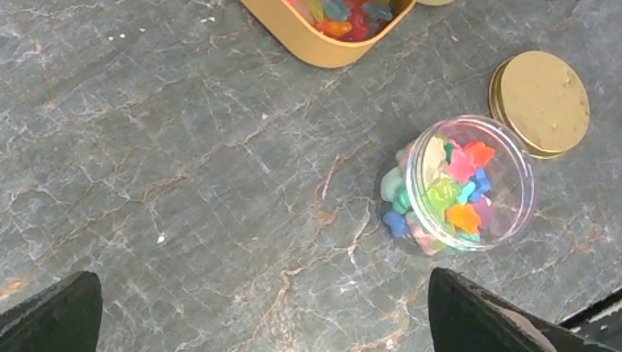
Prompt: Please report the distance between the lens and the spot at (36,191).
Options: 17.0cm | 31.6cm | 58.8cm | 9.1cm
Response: 31.6cm

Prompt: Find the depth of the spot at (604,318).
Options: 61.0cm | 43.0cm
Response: 43.0cm

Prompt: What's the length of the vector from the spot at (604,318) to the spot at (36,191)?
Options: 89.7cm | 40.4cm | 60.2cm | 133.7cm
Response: 40.4cm

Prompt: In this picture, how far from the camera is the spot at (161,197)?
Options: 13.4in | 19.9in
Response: 13.4in

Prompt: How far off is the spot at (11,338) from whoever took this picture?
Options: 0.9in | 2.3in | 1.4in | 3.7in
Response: 3.7in

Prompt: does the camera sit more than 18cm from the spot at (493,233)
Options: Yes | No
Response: Yes

